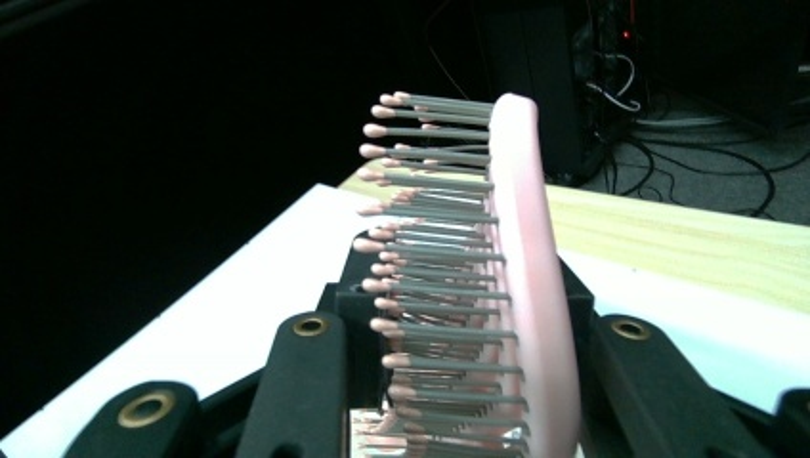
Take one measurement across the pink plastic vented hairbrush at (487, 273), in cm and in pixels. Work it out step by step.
Real size ≈ 3.5 cm
Opposite edges: (364, 282), (558, 269)
Apparent size = √((558 − 364)² + (282 − 269)²) = 194 px
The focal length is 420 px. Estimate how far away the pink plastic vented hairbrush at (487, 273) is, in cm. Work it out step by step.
Distance = focal length × real size ÷ apparent size = 420 × 3.5 ÷ 194 = 7.6 cm
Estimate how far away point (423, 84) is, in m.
1.245
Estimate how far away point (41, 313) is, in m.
0.814
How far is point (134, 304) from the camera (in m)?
0.921
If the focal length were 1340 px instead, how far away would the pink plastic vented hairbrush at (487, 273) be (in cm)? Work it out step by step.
Distance = focal length × real size ÷ apparent size = 1340 × 3.5 ÷ 194 = 24.2 cm
